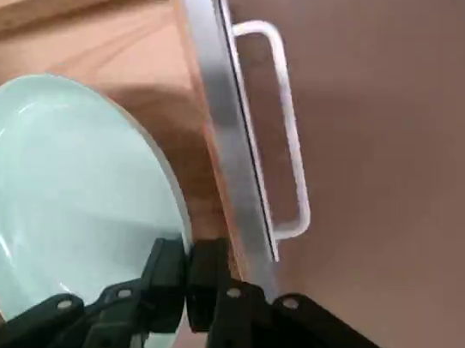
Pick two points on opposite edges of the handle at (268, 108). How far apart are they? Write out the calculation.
Physical span: about 16.6 cm
Endpoints: (251, 20), (294, 236)
Span in pixels = sqrt((294 - 251)^2 + (236 - 20)^2) = 220 px
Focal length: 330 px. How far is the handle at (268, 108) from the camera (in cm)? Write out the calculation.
Depth = focal length * physical span / span in pixels = 330 * 16.6 / 220 = 24.9 cm
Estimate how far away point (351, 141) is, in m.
0.492
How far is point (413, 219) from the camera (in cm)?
52.3
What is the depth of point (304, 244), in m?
0.565
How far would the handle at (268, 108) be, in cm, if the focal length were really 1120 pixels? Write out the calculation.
Depth = focal length * physical span / span in pixels = 1120 * 16.6 / 220 = 84.5 cm
